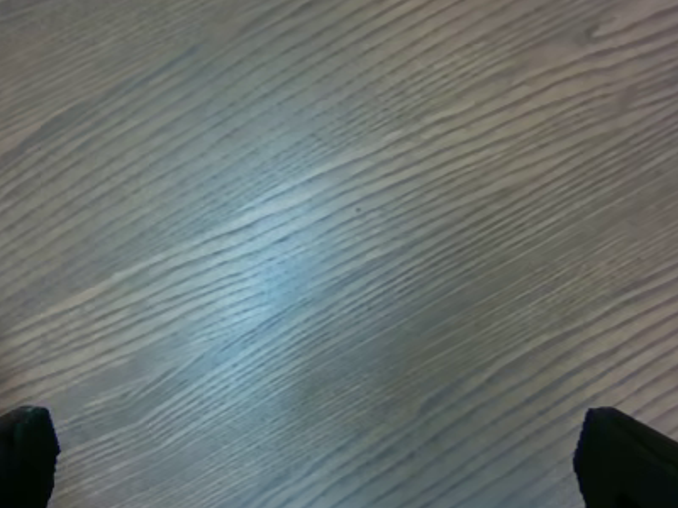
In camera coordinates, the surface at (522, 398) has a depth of 35.8 cm.
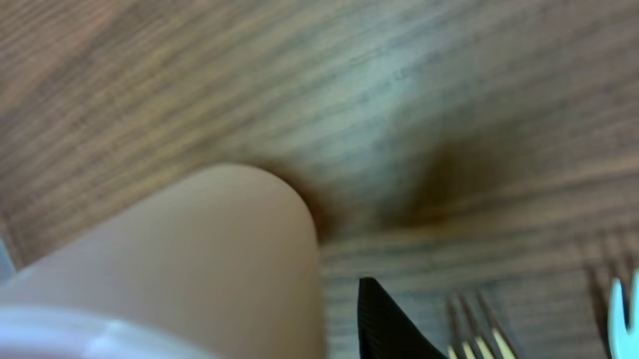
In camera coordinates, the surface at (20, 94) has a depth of 15.9 cm.
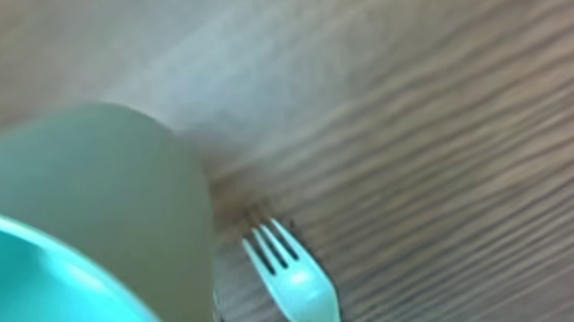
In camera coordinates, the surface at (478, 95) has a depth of 27.1 cm.
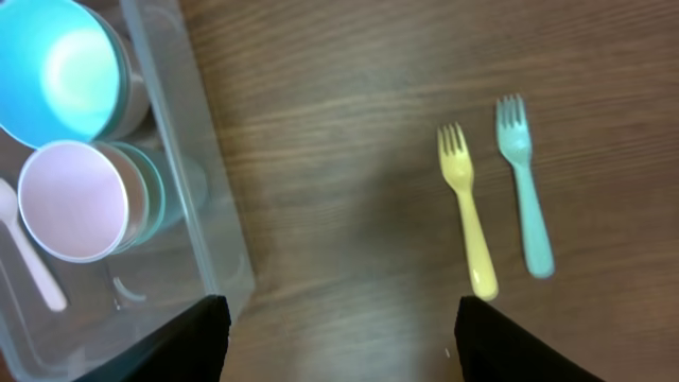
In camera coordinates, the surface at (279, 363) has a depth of 35.5 cm.
